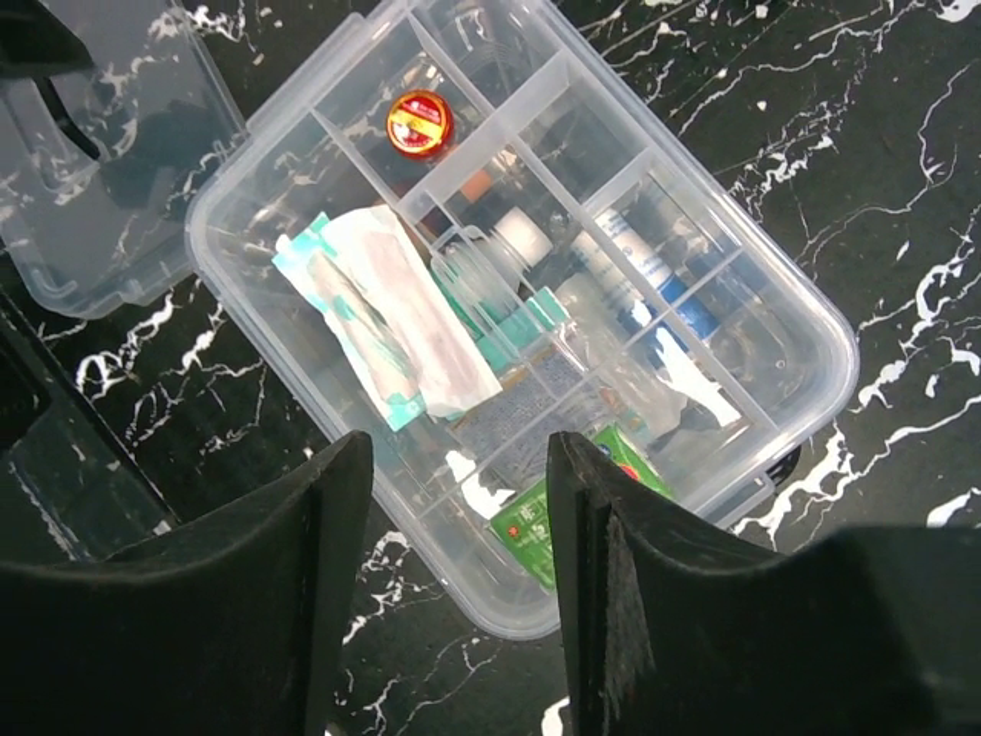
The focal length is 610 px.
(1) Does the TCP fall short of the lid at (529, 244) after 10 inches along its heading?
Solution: no
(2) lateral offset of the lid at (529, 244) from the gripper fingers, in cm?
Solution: 3 centimetres to the right
